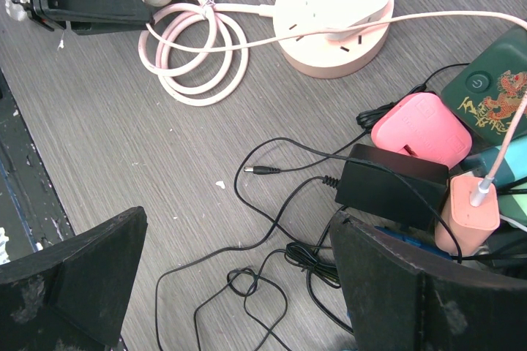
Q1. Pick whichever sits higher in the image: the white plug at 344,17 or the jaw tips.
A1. the white plug at 344,17

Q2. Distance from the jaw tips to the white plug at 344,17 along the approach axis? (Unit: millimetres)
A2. 168 mm

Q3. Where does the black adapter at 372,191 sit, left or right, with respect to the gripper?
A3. right

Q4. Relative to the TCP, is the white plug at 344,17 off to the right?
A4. yes

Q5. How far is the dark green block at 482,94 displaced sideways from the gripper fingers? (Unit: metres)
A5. 0.166 m to the right

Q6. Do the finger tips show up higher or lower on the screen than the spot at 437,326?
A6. higher

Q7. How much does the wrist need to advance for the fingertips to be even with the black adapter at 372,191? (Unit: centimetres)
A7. 6.6 cm

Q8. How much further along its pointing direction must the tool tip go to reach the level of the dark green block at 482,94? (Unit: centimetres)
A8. 9.8 cm

